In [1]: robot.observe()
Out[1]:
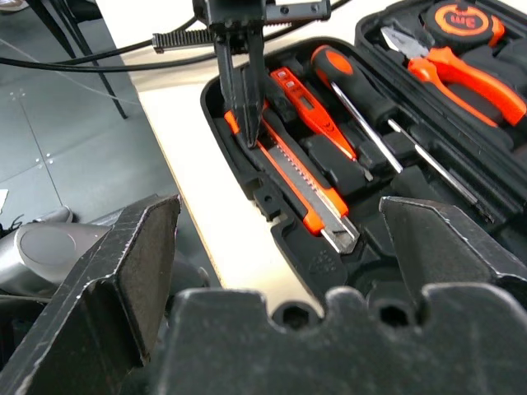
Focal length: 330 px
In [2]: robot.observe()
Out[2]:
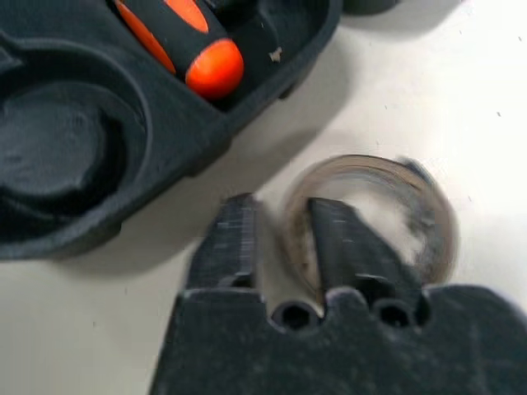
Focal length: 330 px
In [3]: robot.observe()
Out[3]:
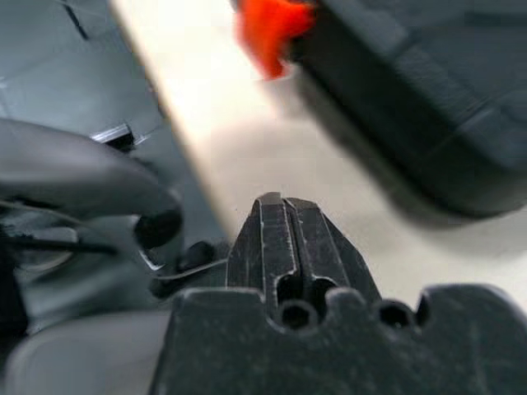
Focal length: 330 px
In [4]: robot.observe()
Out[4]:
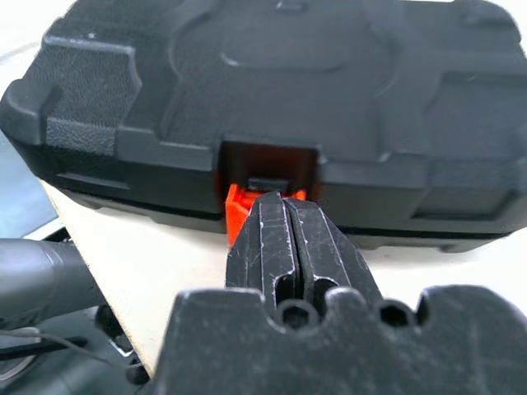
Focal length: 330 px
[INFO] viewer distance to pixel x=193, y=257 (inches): 6.3
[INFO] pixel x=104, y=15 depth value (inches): 6.6
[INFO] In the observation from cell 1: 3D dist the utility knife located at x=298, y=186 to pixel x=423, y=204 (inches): 5.2
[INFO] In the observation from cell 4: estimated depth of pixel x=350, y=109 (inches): 5.1
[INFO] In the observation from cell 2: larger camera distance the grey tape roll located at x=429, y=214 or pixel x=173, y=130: grey tape roll located at x=429, y=214
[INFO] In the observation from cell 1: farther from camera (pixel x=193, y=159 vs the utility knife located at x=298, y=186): pixel x=193, y=159
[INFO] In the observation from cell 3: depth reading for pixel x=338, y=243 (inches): 3.0
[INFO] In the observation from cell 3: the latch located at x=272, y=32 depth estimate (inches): 5.4
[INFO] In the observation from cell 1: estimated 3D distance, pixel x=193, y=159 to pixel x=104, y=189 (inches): 40.8
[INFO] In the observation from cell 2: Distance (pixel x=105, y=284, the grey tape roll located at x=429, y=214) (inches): 4.2
